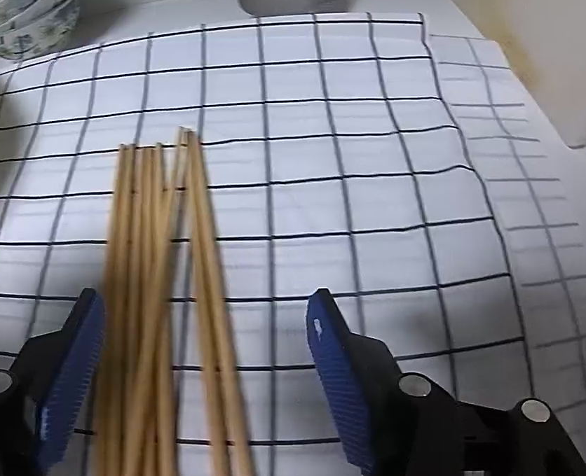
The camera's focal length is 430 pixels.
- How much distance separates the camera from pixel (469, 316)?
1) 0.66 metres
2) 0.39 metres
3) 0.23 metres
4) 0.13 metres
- 3
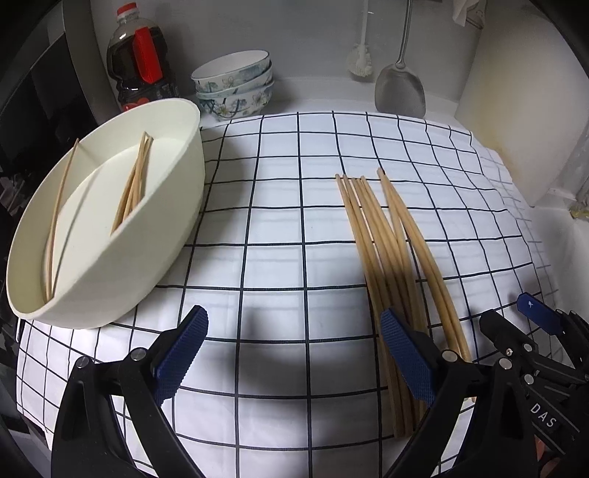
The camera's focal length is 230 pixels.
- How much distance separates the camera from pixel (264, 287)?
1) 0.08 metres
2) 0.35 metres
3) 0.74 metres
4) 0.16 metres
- 4
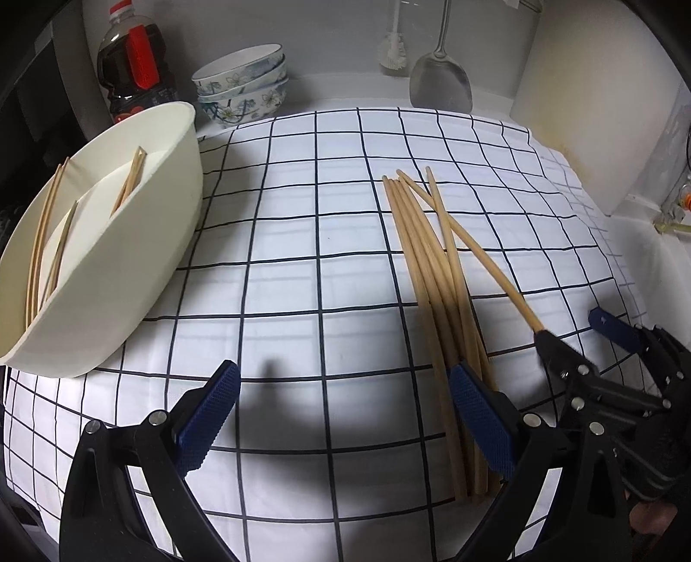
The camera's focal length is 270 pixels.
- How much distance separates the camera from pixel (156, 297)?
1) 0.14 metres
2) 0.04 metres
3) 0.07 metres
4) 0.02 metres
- 1
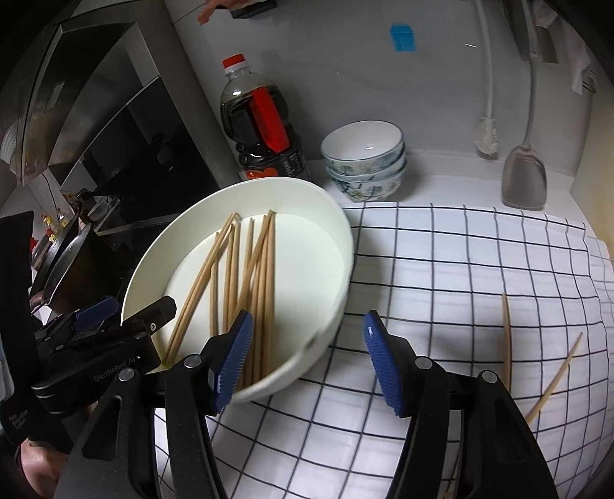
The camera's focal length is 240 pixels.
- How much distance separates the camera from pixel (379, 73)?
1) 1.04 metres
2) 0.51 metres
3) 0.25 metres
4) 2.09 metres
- 3
